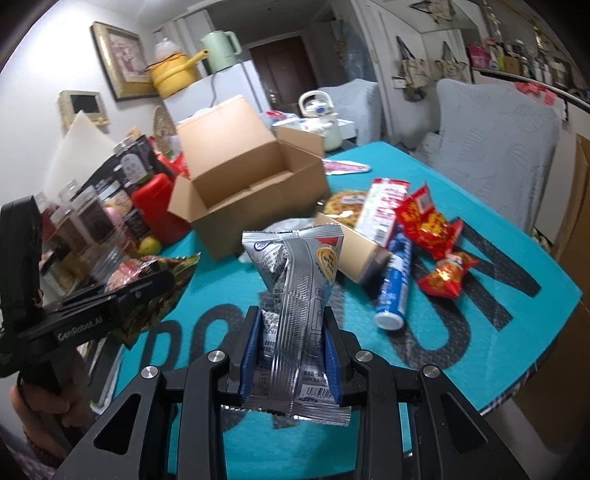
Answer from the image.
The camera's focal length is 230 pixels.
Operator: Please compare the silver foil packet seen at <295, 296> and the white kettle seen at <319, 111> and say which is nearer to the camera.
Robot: silver foil packet
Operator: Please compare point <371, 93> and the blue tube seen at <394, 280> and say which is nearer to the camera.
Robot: blue tube seen at <394, 280>
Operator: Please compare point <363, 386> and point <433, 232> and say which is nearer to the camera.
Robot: point <363, 386>
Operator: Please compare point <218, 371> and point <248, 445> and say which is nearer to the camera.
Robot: point <218, 371>
